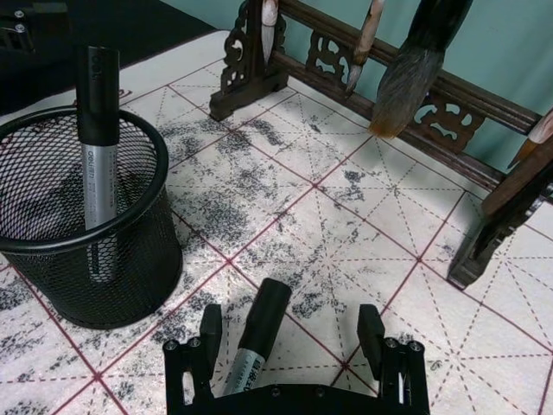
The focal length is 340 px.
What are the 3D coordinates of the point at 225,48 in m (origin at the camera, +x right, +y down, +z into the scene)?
(-0.042, -0.134, 0.285)

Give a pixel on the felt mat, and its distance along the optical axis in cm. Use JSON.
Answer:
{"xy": [363, 224], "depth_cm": 26.7}

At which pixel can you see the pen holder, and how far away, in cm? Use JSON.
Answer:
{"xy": [130, 258], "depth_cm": 16.2}

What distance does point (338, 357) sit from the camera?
0.20m

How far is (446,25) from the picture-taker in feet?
0.60

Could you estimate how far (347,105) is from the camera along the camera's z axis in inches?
10.76

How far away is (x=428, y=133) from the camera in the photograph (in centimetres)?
24.5

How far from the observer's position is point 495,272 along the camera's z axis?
9.90 inches

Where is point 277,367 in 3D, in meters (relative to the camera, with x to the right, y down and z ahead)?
(0.002, 0.093, 0.197)

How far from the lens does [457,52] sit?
30.1cm

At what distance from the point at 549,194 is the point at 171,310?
23.4 cm

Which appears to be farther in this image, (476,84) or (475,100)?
(476,84)

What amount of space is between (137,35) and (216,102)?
0.18 meters

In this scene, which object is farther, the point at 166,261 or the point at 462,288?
the point at 462,288

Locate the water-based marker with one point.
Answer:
[252,338]

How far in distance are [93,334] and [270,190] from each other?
157 mm

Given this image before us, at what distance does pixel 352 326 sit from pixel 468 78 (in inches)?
9.81

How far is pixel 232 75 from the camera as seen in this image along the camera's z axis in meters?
0.31

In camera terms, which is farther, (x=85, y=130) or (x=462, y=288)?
(x=462, y=288)

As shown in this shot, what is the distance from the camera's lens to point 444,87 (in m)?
0.22
